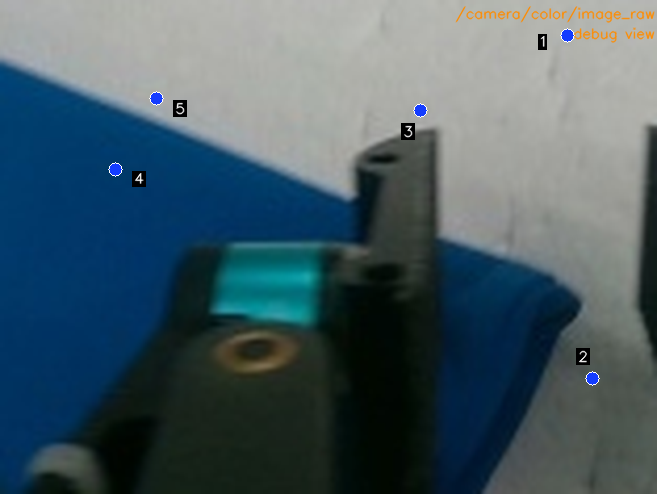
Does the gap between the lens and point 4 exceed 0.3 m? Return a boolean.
False
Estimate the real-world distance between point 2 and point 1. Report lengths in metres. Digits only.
0.052
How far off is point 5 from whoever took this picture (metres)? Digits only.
0.147
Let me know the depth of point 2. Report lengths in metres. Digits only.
0.110
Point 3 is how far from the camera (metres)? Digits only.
0.132
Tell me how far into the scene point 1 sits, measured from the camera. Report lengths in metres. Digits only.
0.131
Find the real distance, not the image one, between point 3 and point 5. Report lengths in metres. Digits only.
0.043
